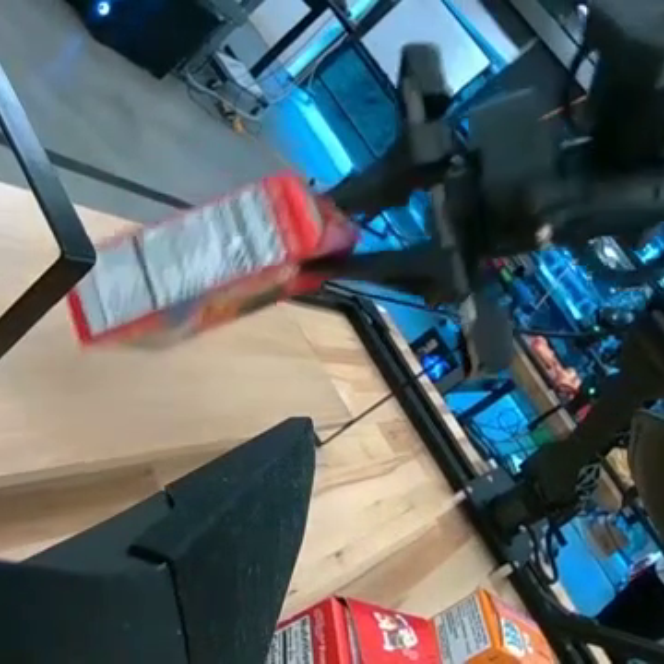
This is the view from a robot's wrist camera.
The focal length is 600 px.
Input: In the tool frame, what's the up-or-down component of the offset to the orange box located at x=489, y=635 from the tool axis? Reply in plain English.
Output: In the wrist view, the vertical jog that puts the tool tip in line with the orange box located at x=489, y=635 is 22.7 cm down.
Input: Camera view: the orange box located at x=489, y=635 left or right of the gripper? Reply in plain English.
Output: In this image, the orange box located at x=489, y=635 sits on the gripper's right.
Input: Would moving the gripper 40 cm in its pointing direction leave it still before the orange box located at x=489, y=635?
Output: No.
